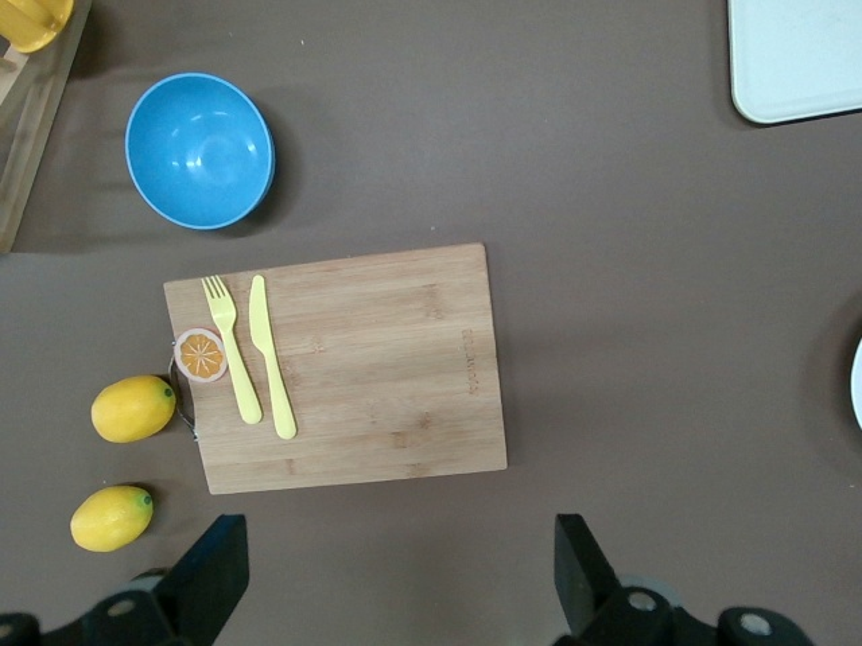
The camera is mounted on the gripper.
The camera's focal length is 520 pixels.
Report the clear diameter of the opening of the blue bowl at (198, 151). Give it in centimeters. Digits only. 12.5
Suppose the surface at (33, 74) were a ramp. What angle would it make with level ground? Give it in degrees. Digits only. 83
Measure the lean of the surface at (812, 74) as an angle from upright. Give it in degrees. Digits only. 89
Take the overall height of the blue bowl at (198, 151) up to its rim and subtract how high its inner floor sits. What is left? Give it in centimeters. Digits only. 4.3
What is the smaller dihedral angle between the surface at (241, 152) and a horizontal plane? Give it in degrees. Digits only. 9
